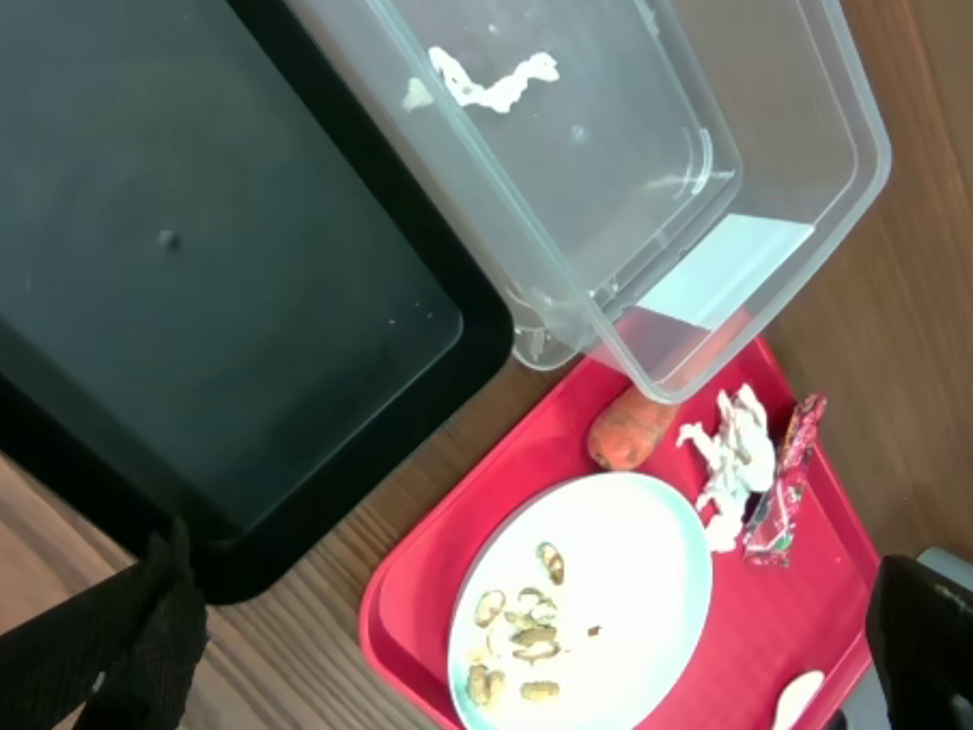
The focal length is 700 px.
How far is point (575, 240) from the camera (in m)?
0.389
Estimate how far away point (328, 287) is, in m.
0.328
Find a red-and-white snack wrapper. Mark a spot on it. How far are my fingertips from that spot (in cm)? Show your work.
Where the fingertips would meet: pixel (529, 592), depth ≈ 9.5 cm
Red-and-white snack wrapper: pixel (771, 528), depth ≈ 49.0 cm
Forward = object depth - fingertip depth = 49.0 - 9.5 = 39.5 cm
Right of the fingertips ≈ 16.7 cm
Down from the fingertips ≈ 9.6 cm
Total distance = √(forward² + right² + down²) = √(39.5² + 16.7² + 9.6²) = 43.9 cm
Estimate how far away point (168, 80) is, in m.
0.285
